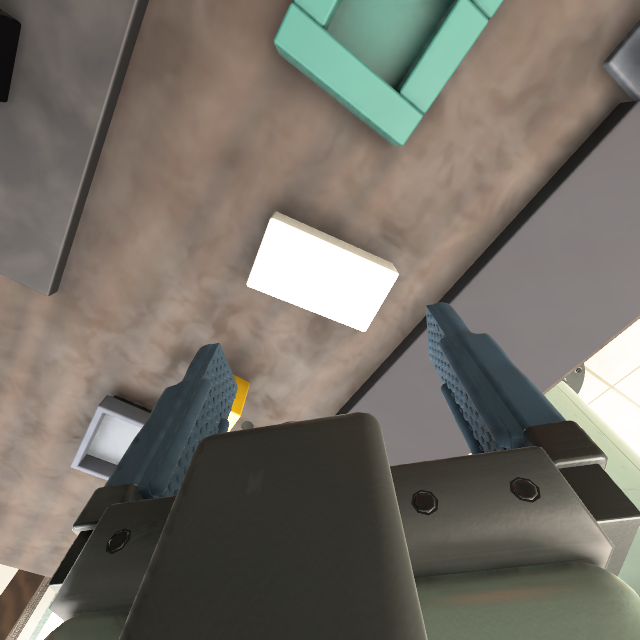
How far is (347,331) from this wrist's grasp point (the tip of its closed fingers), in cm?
16.7

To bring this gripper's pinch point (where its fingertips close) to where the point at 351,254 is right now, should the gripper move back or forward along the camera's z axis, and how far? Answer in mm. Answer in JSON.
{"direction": "forward", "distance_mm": 100}

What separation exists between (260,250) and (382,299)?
0.11 meters

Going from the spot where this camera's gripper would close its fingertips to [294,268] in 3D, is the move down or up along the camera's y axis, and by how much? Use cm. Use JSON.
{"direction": "up", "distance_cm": 5.5}

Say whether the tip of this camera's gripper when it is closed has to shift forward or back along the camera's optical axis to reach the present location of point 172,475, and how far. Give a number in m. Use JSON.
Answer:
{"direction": "back", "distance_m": 0.056}

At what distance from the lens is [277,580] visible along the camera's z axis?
0.116 ft

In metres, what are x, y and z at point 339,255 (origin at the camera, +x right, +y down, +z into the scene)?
(0.015, -0.050, 0.258)

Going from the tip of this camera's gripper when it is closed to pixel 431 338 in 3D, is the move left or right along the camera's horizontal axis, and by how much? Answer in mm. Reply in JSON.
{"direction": "right", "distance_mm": 47}

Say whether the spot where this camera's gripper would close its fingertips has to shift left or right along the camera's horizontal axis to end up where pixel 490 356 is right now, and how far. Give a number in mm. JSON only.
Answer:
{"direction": "right", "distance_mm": 52}

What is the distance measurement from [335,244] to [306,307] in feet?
0.19

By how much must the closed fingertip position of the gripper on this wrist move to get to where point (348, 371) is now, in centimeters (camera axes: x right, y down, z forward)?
(2.7, 4.0, 18.8)

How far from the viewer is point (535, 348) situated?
311mm

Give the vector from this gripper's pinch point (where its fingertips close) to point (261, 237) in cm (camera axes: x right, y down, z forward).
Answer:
(-5.2, -8.3, 12.2)

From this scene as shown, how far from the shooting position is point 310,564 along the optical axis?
1.42 inches

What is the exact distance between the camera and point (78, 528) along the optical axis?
82 mm

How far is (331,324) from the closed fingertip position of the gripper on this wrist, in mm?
162

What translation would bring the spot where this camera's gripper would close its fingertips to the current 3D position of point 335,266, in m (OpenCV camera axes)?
(0.010, -0.056, 0.105)

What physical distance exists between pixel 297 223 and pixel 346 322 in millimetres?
91

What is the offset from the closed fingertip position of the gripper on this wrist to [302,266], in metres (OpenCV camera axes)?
(-0.016, -0.056, 0.105)

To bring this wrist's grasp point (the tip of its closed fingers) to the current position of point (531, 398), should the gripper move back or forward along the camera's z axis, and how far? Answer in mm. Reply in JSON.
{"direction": "back", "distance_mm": 69}
